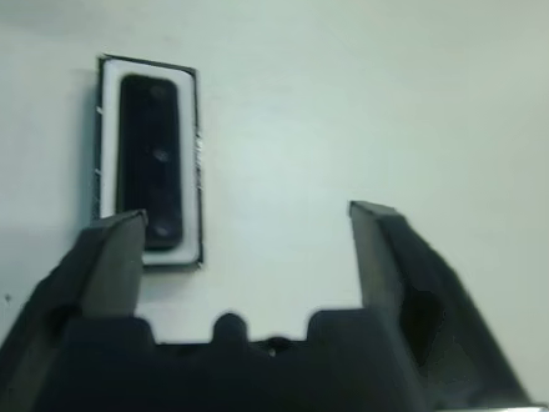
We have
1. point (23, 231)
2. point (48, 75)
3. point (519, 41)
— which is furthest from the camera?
point (519, 41)

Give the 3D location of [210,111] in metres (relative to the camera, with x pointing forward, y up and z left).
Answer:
(0.223, 0.056, 0.039)

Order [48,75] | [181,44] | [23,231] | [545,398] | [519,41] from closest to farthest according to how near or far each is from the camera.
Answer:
[23,231] < [48,75] < [181,44] < [545,398] < [519,41]

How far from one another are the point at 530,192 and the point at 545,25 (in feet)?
0.749

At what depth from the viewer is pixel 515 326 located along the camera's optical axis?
279mm

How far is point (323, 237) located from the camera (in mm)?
231

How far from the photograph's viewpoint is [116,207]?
0.526ft

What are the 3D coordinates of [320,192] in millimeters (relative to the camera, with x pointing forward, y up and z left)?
(240, 8, -29)

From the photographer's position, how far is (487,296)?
0.905 feet

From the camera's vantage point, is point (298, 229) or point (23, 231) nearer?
point (23, 231)

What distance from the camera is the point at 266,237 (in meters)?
0.214

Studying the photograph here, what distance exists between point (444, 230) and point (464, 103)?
123 millimetres

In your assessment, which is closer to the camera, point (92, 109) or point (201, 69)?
point (92, 109)

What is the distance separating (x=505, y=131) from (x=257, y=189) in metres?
0.252

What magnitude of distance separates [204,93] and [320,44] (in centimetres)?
10.5

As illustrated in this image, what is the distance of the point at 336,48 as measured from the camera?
286mm

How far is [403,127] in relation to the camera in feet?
0.956

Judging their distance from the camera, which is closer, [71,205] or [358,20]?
[71,205]

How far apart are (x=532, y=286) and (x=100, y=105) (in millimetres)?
328

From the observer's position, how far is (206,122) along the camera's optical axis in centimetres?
22.0

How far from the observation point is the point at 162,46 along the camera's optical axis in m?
0.222

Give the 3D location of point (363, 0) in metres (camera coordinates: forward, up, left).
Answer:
(0.316, 0.165, -0.071)

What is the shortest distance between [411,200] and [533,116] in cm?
19.4
